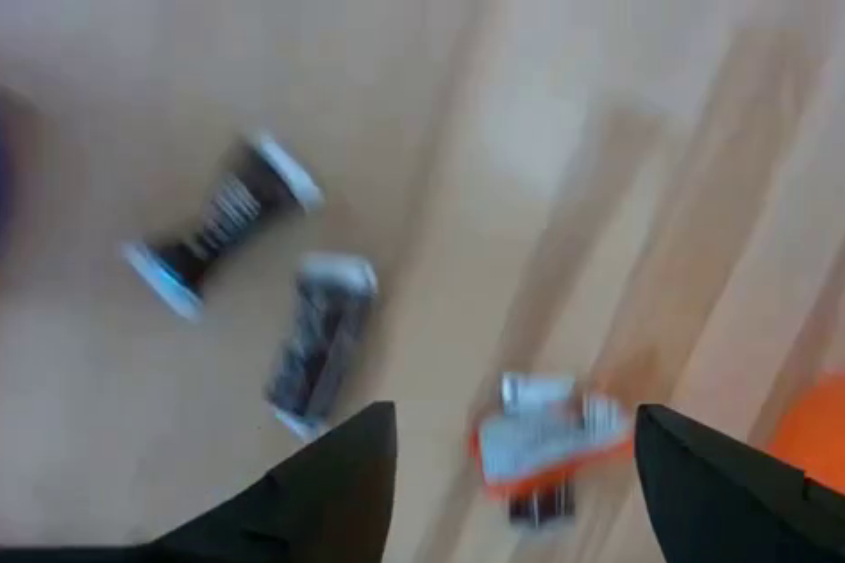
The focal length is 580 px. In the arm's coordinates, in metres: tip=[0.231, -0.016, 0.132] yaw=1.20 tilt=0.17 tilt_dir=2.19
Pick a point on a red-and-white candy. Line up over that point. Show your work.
Red-and-white candy: pixel (547, 447)
Spot straight below the gripper: (459, 304)
Gap right in the picture ≈ 0.035 m
Gap up in the picture ≈ -0.058 m
Picture right, in the arm's axes = (cos(yaw), sin(yaw)) = (cos(1.20), sin(1.20)) = (0.362, 0.932)
Picture up, in the arm's axes = (-sin(yaw), cos(yaw)) = (-0.932, 0.362)
Move = gap right × picture right + gap up × picture up = 0.035 × (0.362, 0.932) + (-0.058) × (-0.932, 0.362) = (0.067, 0.012) m
New position = tip + move = (0.231, -0.016) + (0.067, 0.012) = (0.298, -0.004) m
Length of the move = √(0.067² + 0.012²) = 0.068 m
Lined up before moving (within 0.02 m)? 0.068 ≥ 0.02, so no
